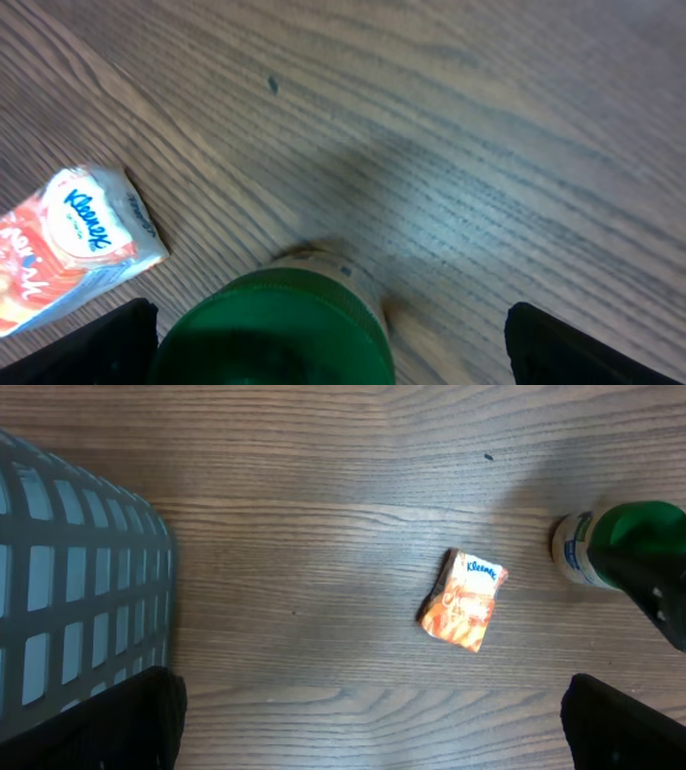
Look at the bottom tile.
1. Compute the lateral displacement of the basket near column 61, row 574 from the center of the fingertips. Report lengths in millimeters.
Left by 132 mm
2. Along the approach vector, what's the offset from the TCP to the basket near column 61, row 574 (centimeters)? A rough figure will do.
Approx. 8 cm
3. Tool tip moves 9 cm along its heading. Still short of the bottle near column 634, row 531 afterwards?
Yes
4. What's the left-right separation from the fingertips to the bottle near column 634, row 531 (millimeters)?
Right by 184 mm
